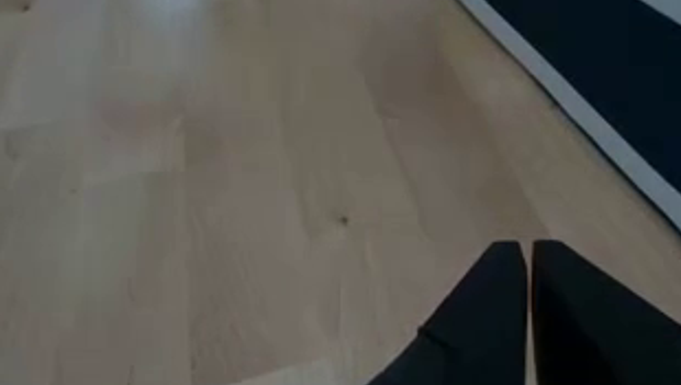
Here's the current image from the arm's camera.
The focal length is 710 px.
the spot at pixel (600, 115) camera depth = 26.3 centimetres
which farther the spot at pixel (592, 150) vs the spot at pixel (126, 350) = The spot at pixel (592, 150)
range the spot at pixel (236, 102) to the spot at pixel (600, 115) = 17.9 centimetres
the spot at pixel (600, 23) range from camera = 23.4 centimetres
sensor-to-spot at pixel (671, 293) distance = 23.3 centimetres
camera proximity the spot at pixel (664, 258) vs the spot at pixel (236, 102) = The spot at pixel (664, 258)
